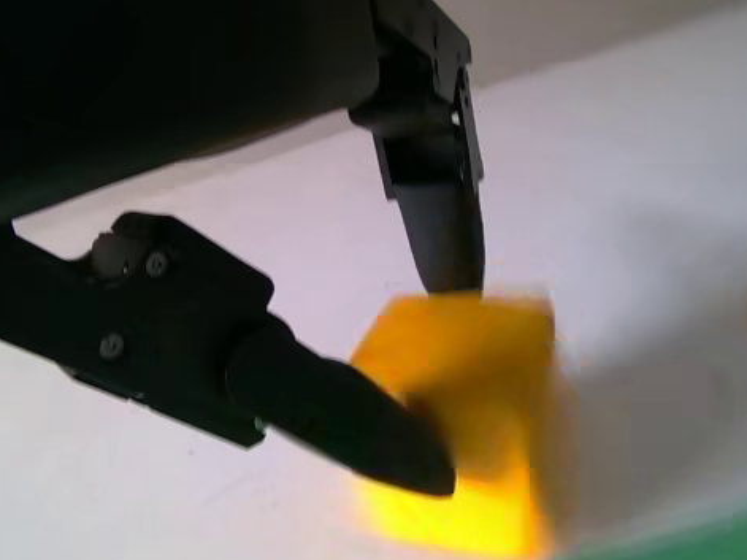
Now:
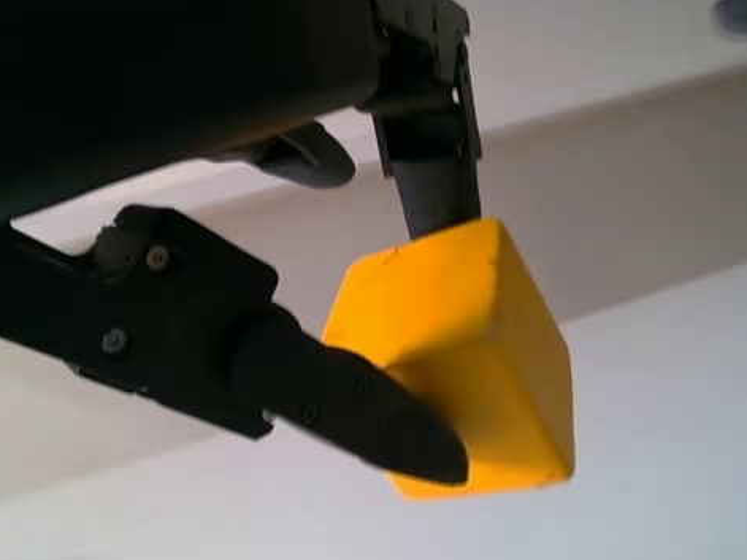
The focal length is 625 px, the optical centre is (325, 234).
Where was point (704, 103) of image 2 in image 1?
out of view
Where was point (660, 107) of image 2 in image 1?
out of view
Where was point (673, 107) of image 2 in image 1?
out of view
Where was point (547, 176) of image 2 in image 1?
out of view
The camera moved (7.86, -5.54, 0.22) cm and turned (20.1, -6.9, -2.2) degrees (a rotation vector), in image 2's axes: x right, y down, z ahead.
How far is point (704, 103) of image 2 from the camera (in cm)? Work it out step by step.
In image 1: out of view, so can't triangulate
Depth by eye ≈ 52.4 cm
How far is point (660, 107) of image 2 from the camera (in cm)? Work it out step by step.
In image 1: out of view, so can't triangulate
Depth by eye ≈ 51.8 cm
